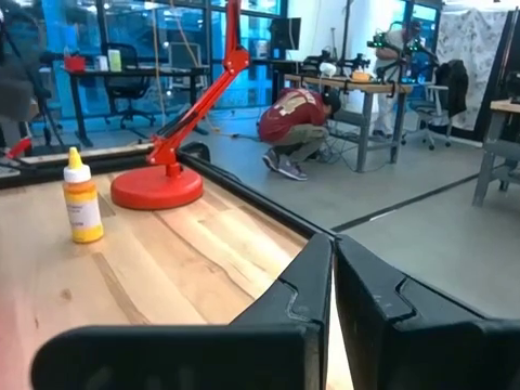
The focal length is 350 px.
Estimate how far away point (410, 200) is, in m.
2.530
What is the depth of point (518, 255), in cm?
193.2
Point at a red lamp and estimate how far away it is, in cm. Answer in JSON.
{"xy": [163, 185], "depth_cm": 58.1}
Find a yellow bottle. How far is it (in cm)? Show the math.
Position in the image: (79, 185)
Opposite edges: (71, 147), (90, 242)
Span in pixels = √((90 − 71)² + (242 − 147)²) = 97 px
Actual span ≈ 12.0 cm
Depth = focal length × actual span / span in pixels = 350 × 12.0 / 97 = 43.3 cm
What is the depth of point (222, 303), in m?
0.361
